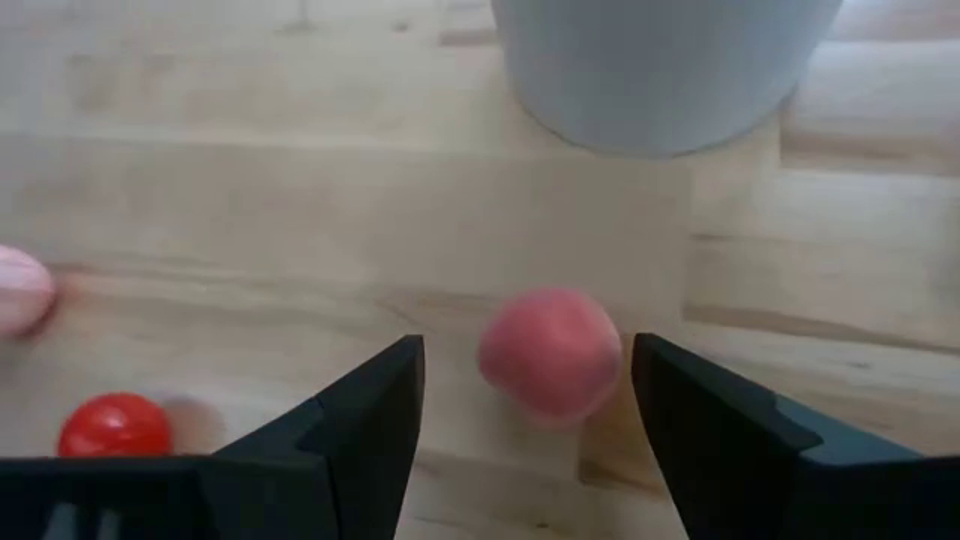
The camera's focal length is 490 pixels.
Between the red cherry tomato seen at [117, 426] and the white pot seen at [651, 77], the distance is 168 millimeters.
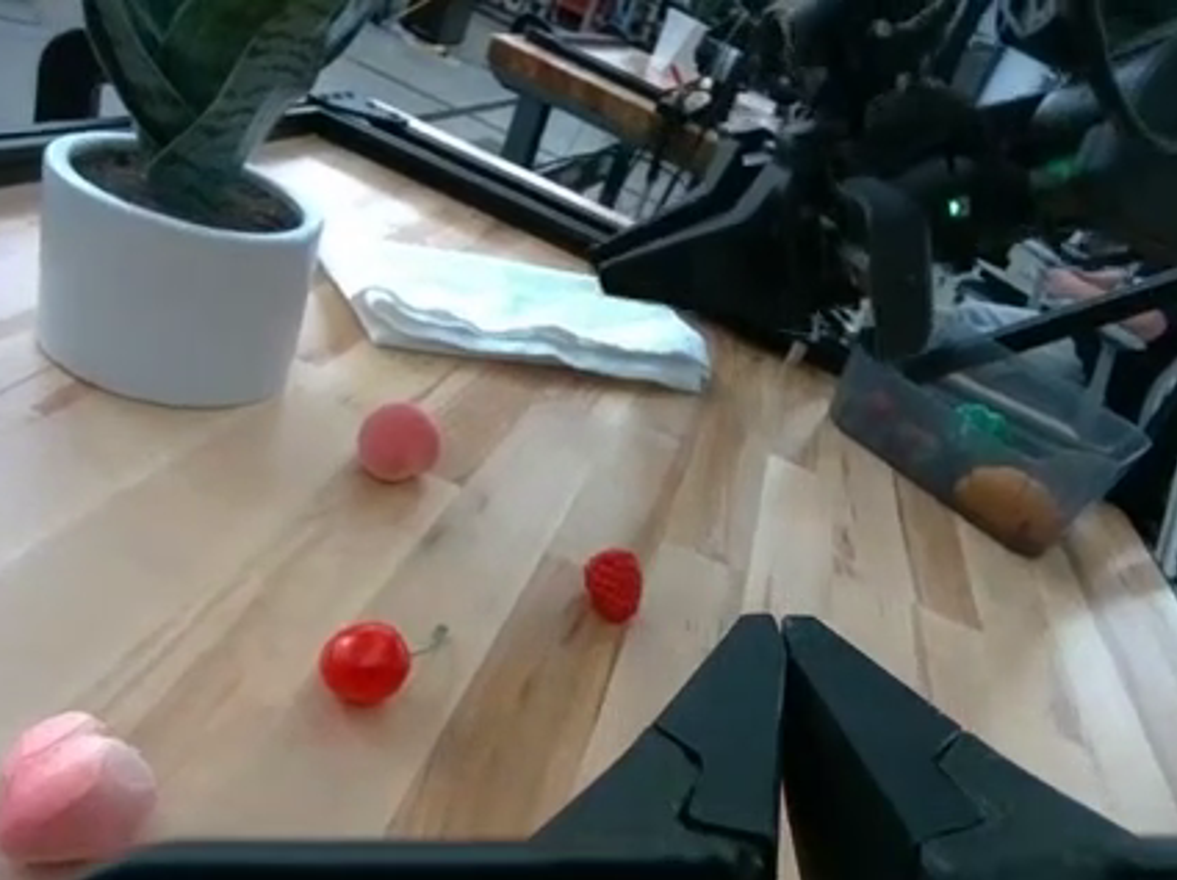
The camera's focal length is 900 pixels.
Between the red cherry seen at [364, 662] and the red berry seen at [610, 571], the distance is 111 millimeters.
